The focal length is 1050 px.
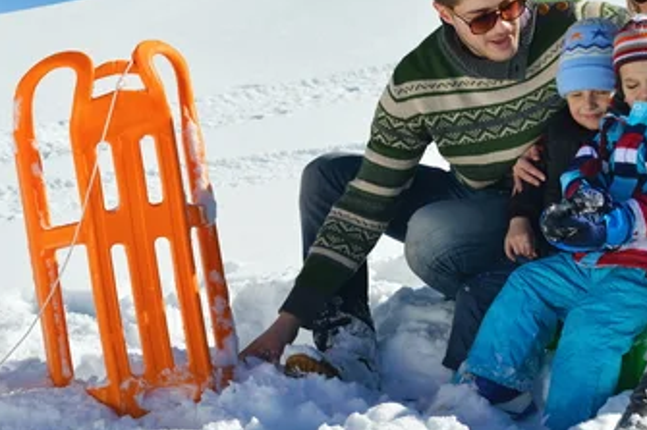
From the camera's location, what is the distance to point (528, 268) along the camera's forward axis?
8.76 ft

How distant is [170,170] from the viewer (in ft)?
9.04

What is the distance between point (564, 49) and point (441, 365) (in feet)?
3.25

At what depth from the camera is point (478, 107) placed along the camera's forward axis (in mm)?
2948

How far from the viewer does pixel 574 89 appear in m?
2.66

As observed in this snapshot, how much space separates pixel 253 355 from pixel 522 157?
0.93m

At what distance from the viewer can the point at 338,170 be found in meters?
3.30

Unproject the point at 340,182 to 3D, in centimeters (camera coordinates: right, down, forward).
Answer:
(5, -10, 329)

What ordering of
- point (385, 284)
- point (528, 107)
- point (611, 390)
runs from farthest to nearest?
point (385, 284) > point (528, 107) > point (611, 390)

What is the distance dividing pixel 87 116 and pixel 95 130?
0.04m

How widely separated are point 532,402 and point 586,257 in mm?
405

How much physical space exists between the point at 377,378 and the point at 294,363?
1.10ft

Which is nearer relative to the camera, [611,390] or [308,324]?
[611,390]

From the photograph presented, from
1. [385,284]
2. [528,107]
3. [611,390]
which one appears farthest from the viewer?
[385,284]

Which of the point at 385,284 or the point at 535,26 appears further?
the point at 385,284

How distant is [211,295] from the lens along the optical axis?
2924mm

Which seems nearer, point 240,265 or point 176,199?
point 176,199

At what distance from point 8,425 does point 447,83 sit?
1.46 meters

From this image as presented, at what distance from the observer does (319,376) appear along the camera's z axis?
2.74 meters

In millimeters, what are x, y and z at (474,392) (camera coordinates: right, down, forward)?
(369, 434, 2567)

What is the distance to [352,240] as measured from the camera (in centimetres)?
305

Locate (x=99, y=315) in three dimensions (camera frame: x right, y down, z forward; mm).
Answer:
(-581, 259, 2796)

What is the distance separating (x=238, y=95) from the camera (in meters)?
10.5
